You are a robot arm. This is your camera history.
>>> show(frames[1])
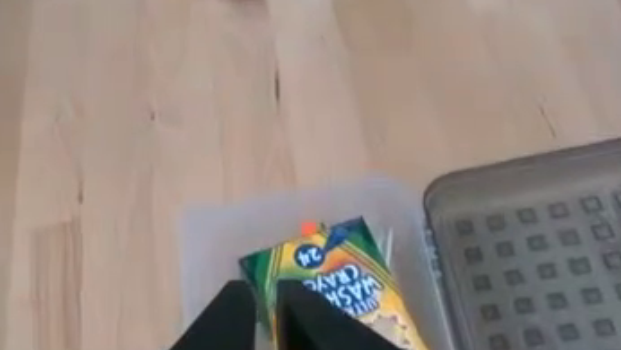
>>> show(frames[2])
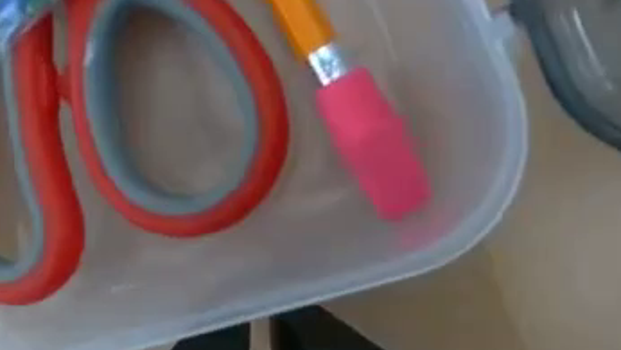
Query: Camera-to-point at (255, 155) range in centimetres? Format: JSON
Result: {"result_cm": 11}
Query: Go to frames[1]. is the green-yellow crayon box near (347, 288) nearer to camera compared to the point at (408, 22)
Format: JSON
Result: {"result": true}
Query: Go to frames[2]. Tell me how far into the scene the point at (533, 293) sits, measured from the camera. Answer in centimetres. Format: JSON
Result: {"result_cm": 11}
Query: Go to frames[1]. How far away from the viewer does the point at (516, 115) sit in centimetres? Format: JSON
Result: {"result_cm": 41}
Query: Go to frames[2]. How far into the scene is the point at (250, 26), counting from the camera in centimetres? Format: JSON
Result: {"result_cm": 12}
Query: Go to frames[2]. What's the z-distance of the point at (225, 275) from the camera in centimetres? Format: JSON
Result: {"result_cm": 12}
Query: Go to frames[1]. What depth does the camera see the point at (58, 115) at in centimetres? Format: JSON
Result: {"result_cm": 41}
